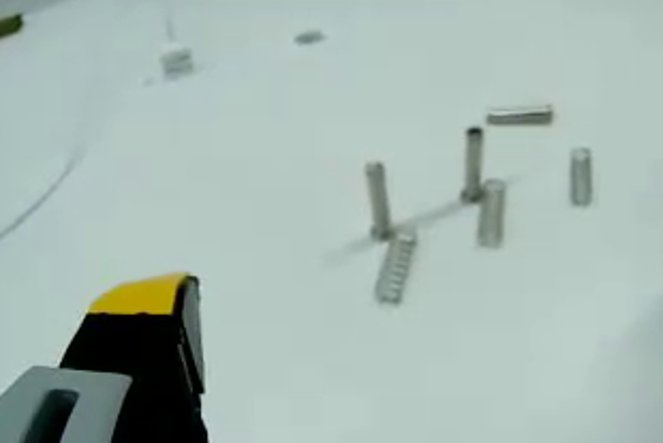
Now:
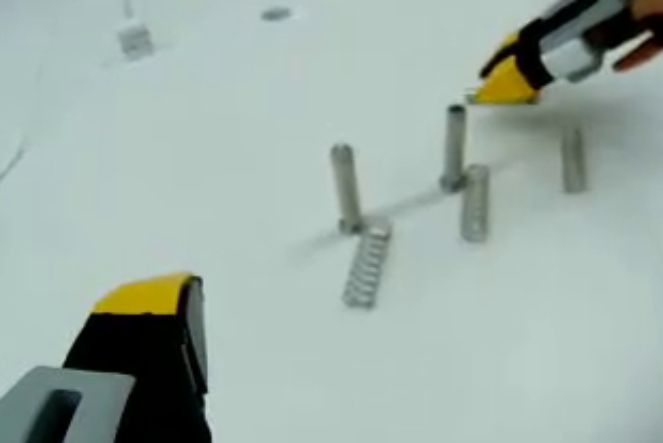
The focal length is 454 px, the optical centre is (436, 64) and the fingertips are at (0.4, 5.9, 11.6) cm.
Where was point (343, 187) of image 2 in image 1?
[374, 198]
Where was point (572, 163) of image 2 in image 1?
[580, 178]
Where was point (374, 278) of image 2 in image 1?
[402, 280]
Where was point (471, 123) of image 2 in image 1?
[488, 142]
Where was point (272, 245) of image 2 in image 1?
[309, 251]
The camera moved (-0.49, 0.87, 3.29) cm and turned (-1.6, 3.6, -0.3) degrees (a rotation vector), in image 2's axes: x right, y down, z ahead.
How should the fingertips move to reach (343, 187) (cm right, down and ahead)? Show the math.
Match in image 1: (374, 198)
Lens distortion: small
Corrected for the turn = (374, 198) rotated by (1.6, -3.6, 0.3) degrees = (345, 185)
Disparity in x = 345 - 343 = 2 px, too small to triangulate
Depth ≈ 22.7 cm
Right of the camera ≈ -4.9 cm
Down from the camera ≈ 6.4 cm
From the fingertips = (right, down, depth) - fingertips = (-4.9, 6.4, 22.7) - (0.4, 5.9, 11.6) = (-5.3, 0.5, 11.1) cm
Between the fingers? no
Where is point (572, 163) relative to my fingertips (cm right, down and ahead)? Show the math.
Match in image 1: (580, 178)
Lens distortion: too large to triangulate
Depth ≈ 29.0 cm
Right of the camera ≈ 9.1 cm
Down from the camera ≈ 6.7 cm
From the fingertips = (right, down, depth) - fingertips = (9.1, 6.7, 29.0) - (0.4, 5.9, 11.6) = (8.7, 0.8, 17.4) cm
Between the fingers? no
